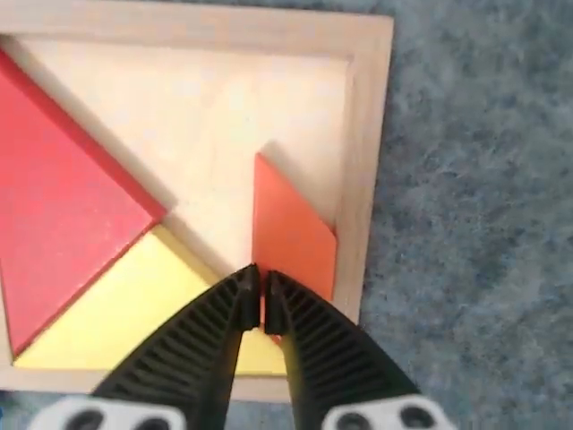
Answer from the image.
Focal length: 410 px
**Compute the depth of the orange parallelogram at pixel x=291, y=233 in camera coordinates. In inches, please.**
approximately 4.9 in

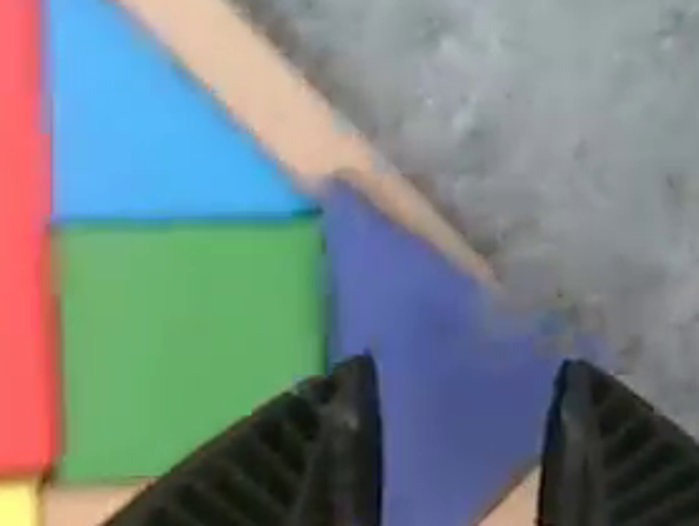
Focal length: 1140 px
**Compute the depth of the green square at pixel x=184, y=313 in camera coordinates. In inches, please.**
approximately 6.3 in

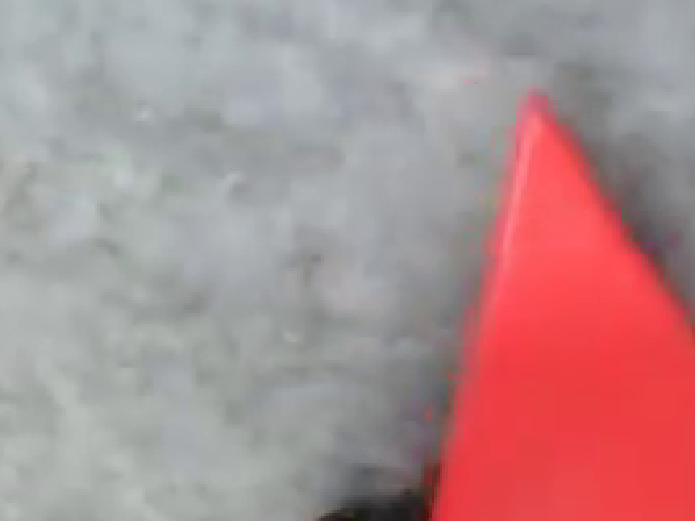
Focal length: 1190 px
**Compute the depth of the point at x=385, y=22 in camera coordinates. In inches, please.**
approximately 3.9 in

